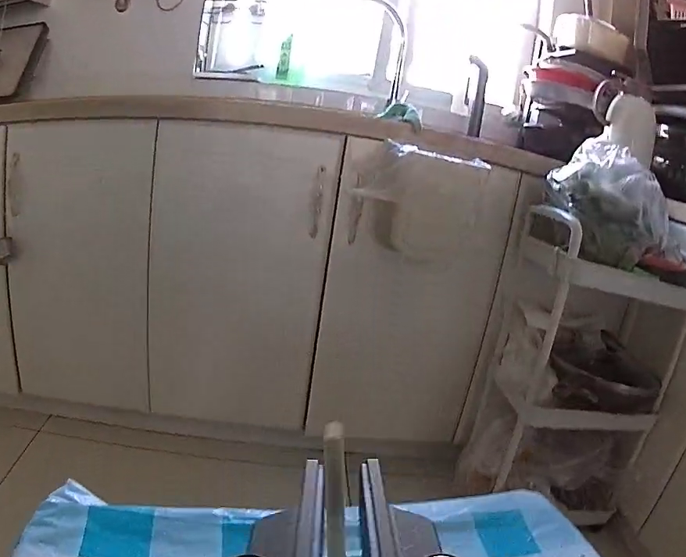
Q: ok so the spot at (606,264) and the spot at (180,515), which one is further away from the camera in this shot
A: the spot at (606,264)
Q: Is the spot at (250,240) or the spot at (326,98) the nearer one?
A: the spot at (250,240)
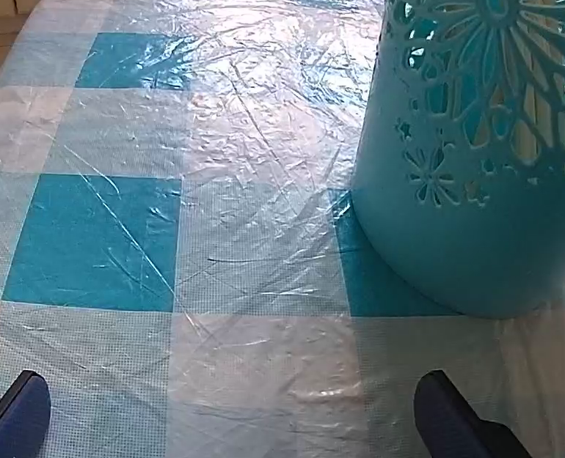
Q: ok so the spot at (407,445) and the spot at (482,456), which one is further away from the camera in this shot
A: the spot at (407,445)
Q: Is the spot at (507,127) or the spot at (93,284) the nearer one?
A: the spot at (507,127)
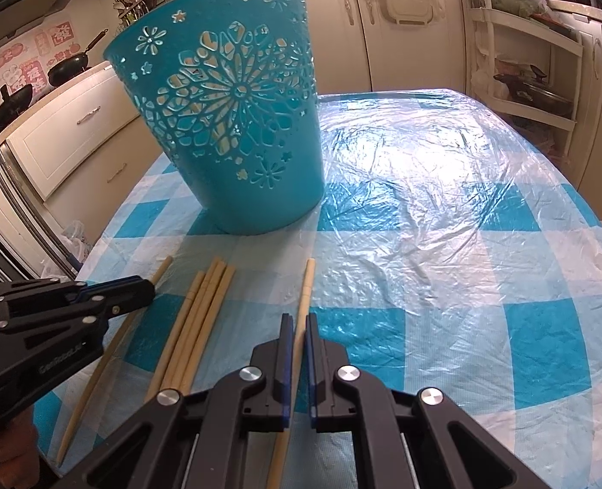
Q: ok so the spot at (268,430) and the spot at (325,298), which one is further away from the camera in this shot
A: the spot at (325,298)
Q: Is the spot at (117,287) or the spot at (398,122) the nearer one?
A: the spot at (117,287)
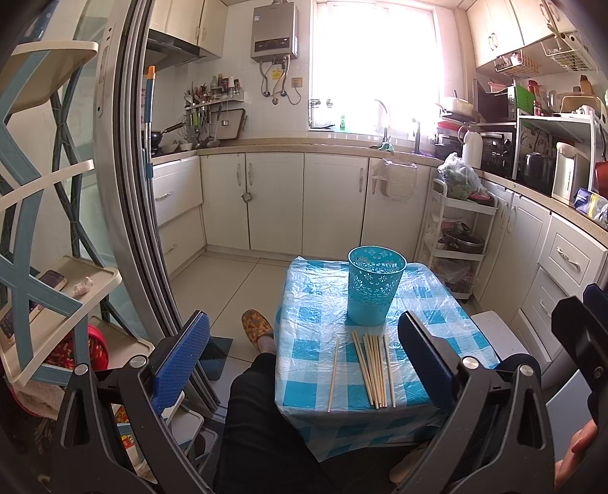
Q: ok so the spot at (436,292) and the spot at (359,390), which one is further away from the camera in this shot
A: the spot at (436,292)
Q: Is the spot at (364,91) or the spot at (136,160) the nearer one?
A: the spot at (136,160)
